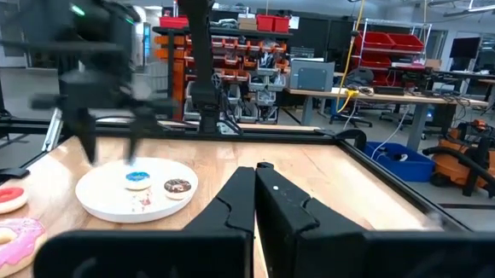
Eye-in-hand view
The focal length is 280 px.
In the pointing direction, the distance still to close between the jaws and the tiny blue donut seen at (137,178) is 32cm.
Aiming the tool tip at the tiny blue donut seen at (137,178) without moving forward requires 16cm to the left and 20cm down.
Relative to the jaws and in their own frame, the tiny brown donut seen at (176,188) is 10cm to the left, 20cm down and 30cm forward.
